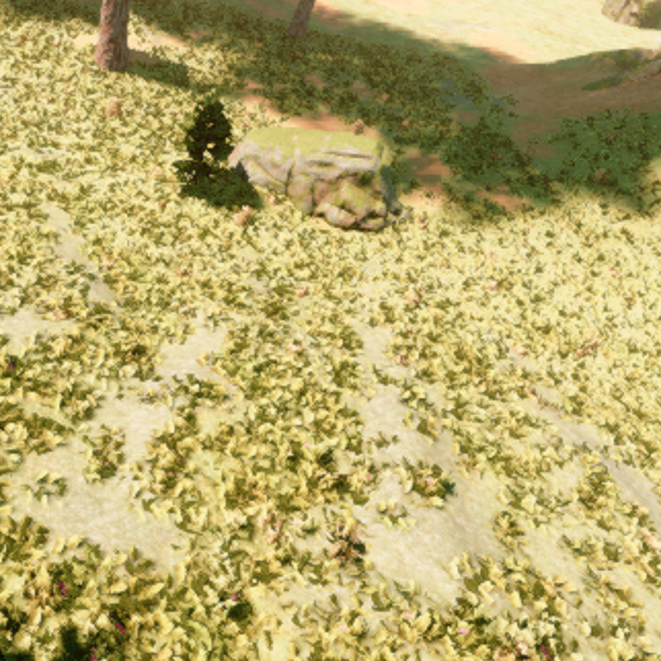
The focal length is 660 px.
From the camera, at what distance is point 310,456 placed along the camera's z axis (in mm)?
13005

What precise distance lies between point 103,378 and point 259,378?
3381mm

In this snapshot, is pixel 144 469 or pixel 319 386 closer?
pixel 144 469

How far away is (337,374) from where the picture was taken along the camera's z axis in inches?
635

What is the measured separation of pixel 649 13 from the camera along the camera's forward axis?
48.5 m

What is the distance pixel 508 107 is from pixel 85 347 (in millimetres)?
26074

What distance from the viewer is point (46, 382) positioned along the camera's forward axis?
12.1 m

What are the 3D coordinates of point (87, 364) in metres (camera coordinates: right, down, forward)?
(-5.12, 0.71, 13.09)

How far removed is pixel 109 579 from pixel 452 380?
10926mm

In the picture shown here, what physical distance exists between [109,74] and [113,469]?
2116cm

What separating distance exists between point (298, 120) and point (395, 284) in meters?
11.0

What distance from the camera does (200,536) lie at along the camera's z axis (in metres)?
10.6

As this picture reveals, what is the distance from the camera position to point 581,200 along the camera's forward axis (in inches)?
1051

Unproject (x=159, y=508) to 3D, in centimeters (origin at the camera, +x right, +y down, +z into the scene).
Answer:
(-290, 294, 1071)

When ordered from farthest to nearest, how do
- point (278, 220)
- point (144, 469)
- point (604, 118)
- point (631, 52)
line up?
point (631, 52)
point (604, 118)
point (278, 220)
point (144, 469)

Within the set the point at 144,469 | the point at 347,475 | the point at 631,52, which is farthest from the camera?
the point at 631,52

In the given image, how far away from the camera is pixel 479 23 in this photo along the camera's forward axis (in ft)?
140

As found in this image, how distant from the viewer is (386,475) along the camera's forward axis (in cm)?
1356

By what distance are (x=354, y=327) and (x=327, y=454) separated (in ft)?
19.7

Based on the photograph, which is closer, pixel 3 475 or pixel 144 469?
pixel 3 475

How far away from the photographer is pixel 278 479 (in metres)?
12.3

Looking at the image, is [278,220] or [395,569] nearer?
[395,569]

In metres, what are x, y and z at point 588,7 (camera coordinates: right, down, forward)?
(17.95, -23.46, 50.77)
